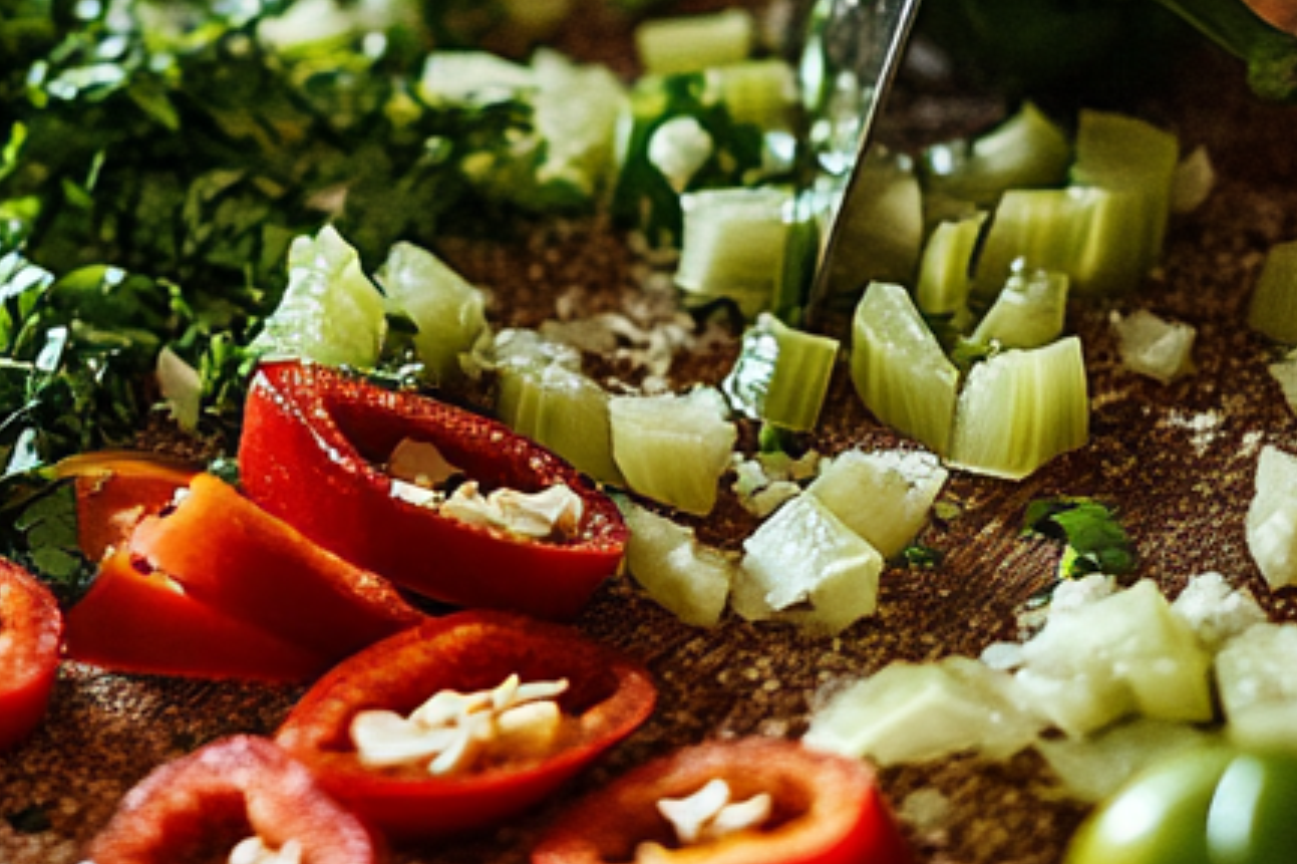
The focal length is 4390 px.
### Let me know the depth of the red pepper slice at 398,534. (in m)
0.441 m

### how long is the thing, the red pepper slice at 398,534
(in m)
0.041 m

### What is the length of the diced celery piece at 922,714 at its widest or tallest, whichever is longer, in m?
0.022 m

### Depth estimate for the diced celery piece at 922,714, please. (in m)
0.426 m

